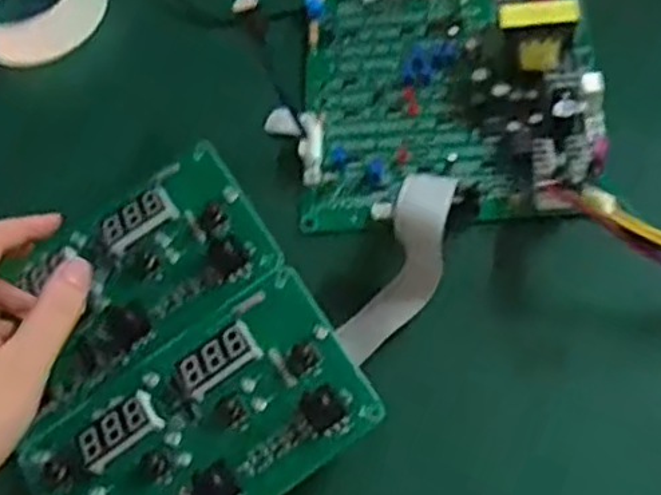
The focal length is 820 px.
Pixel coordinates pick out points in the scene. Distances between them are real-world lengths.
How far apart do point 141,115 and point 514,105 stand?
25.0 cm

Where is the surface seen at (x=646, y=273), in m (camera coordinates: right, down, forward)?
(0.172, 0.014, 0.431)

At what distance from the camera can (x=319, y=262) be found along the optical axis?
0.470 metres

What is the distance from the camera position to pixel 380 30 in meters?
0.537

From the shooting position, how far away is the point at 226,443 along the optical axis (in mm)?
405

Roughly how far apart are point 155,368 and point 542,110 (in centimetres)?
25.7

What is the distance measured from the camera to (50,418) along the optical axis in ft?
1.445

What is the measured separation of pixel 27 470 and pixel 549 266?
11.33 inches

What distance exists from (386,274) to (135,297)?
13.3 cm

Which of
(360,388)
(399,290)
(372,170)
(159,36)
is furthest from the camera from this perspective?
(159,36)

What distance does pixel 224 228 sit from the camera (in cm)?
45.9

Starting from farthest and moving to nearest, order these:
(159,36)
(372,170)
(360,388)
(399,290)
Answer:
(159,36) → (372,170) → (399,290) → (360,388)

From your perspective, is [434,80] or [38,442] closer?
[38,442]

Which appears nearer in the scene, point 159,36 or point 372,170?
point 372,170

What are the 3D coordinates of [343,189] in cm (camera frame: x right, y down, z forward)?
(0.8, -3.4, 48.4)

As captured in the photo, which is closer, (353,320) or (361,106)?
(353,320)

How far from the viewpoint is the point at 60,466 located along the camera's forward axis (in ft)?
1.395

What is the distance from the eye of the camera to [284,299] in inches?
16.91

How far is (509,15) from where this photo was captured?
0.457 metres

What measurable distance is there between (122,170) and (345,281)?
0.617 feet

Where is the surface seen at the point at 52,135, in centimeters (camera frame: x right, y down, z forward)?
(-18.0, -7.3, 57.1)

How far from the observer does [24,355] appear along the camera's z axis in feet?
1.218

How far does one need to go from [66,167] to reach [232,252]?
175 millimetres
